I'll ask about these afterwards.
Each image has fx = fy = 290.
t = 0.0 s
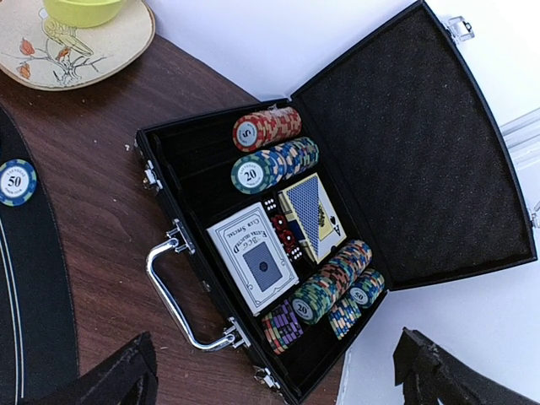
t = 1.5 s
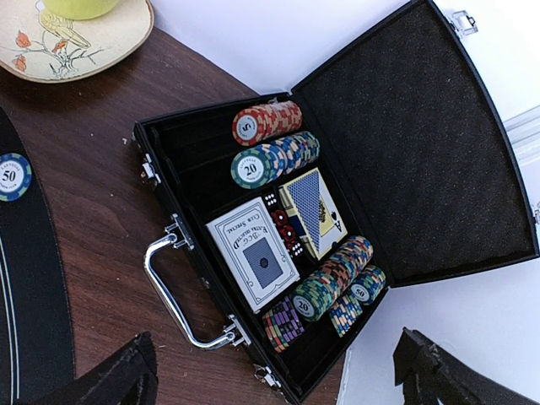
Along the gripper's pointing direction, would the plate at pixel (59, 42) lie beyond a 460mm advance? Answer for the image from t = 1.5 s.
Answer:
no
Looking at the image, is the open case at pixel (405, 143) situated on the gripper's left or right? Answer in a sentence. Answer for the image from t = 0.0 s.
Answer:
The lateral correction needed for the open case at pixel (405, 143) is to the right.
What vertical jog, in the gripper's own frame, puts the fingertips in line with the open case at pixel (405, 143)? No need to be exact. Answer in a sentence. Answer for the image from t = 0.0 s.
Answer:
For the arm to point straight at the open case at pixel (405, 143), its up/down shift in the gripper's own frame is 27mm up.
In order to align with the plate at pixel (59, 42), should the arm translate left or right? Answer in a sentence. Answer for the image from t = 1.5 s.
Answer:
The lateral correction needed for the plate at pixel (59, 42) is to the left.
